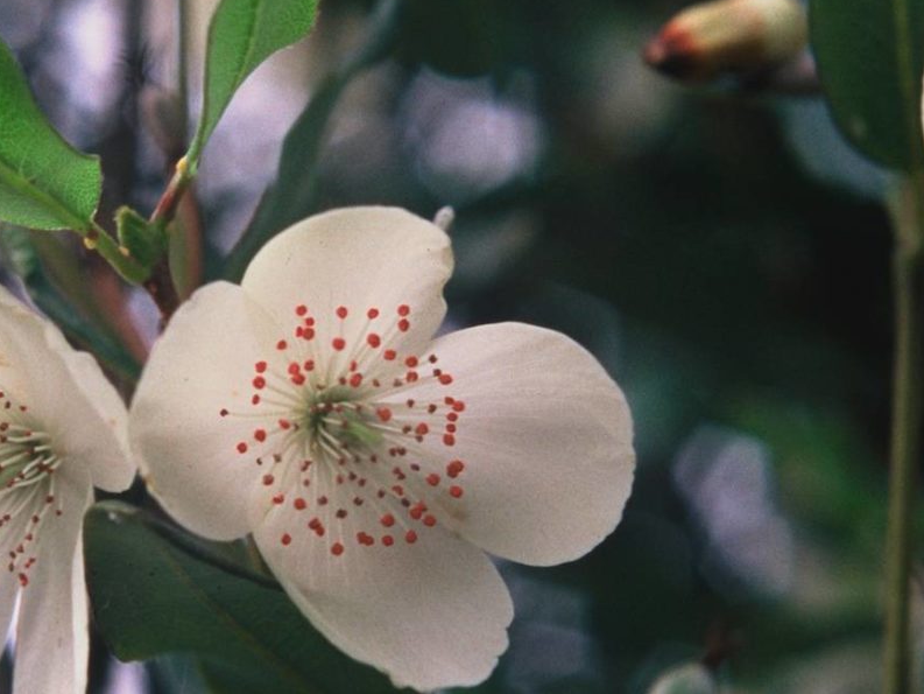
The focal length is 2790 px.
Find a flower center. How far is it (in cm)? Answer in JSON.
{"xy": [351, 434], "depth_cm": 25.7}
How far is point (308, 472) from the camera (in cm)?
25.1
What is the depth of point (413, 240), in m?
0.24
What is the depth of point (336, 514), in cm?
25.6
